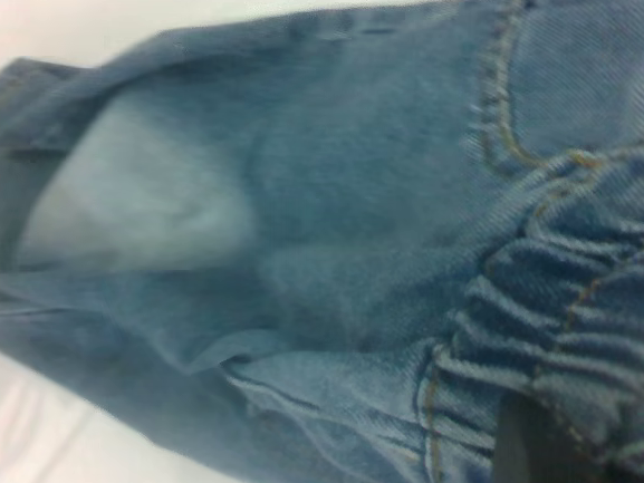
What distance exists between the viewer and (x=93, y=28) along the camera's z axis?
1.411ft

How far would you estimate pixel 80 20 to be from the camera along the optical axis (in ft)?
1.438

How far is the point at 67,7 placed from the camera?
44.9 cm

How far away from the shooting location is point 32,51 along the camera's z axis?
45.6 centimetres

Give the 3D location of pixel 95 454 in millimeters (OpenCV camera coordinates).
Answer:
(-112, 106, 334)

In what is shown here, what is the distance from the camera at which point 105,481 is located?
1.071ft

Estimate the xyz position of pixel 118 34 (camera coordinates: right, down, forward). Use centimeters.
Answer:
(-12.3, -12.6, 41.6)

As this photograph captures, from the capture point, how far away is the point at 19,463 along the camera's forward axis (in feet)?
1.176

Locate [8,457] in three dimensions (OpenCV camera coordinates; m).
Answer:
(-0.169, 0.117, 0.364)

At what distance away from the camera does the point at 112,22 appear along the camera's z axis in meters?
0.422

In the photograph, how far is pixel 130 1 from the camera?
0.419 metres

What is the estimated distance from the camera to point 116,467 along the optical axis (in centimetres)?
32.5
